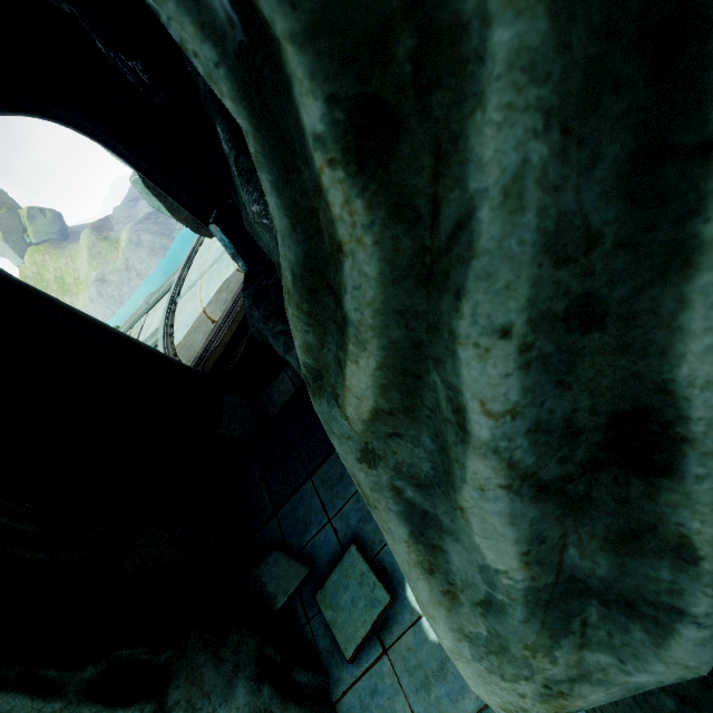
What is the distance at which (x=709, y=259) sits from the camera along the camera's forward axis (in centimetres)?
41

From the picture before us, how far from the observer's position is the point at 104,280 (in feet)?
161

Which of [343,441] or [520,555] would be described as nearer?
[520,555]

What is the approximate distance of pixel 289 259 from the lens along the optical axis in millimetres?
771

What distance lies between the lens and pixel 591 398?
0.59 metres

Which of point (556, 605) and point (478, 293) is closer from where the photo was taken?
point (478, 293)

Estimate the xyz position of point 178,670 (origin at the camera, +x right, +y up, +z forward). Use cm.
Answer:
(-161, -283, 322)

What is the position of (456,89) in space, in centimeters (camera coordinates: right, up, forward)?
(11, 31, 41)

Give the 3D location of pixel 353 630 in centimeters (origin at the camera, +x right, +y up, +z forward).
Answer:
(-3, -292, 380)

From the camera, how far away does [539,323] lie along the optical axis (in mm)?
504

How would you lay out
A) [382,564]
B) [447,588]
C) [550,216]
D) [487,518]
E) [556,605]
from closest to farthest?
[550,216] → [487,518] → [556,605] → [447,588] → [382,564]

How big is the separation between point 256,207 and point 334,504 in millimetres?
4483

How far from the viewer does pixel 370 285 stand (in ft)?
2.02

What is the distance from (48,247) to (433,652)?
79.5m

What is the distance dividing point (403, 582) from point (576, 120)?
14.4 feet

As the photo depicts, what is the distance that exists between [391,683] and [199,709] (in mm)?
1730

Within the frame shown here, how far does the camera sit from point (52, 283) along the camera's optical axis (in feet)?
193

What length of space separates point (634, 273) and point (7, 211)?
87.2m

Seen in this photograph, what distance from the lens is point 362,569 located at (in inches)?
160

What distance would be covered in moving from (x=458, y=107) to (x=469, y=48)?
0.05m

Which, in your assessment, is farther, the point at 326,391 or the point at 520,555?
the point at 326,391

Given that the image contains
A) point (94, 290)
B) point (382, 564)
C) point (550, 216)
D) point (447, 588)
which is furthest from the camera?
point (94, 290)

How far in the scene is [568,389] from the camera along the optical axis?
1.88 feet
